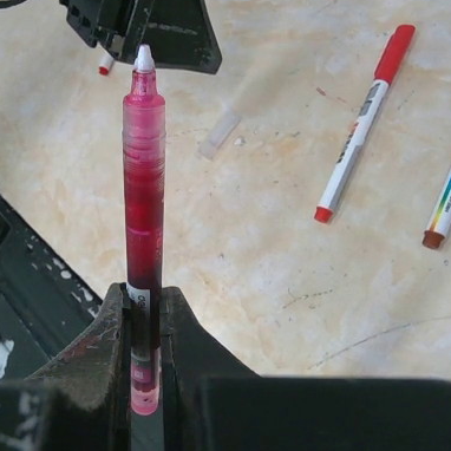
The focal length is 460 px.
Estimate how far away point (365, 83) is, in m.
0.313
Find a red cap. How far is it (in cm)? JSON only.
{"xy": [399, 41], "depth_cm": 29.8}
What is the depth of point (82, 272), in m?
0.396
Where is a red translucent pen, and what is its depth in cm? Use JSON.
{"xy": [143, 104], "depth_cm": 9.7}
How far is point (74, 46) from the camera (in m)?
0.505
